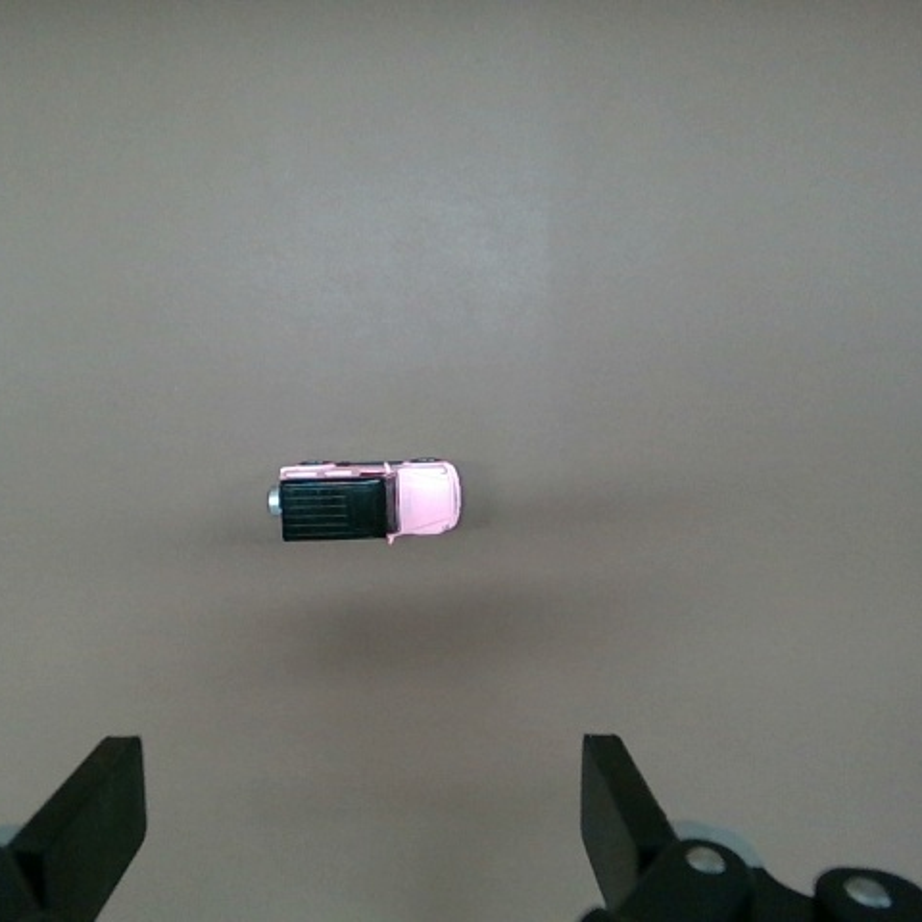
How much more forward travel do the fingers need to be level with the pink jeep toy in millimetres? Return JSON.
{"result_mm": 326}
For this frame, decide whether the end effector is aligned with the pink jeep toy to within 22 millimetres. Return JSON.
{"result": false}
